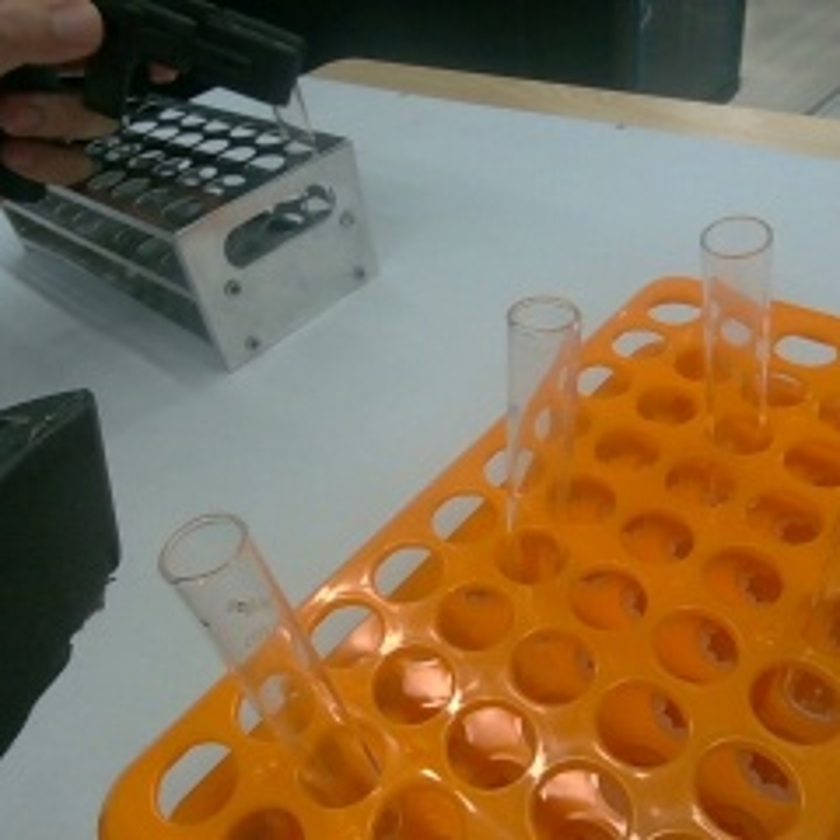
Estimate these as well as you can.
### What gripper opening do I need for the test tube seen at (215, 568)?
0.014 meters

